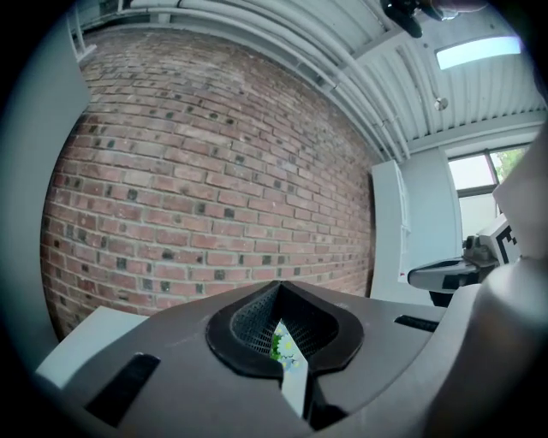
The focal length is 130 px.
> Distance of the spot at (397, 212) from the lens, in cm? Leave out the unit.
92.3
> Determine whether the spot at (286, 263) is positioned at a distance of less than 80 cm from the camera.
Yep.
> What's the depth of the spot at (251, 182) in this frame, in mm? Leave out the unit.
534
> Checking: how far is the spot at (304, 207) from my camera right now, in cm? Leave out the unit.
68.0
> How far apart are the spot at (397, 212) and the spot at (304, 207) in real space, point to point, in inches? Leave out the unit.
38.6
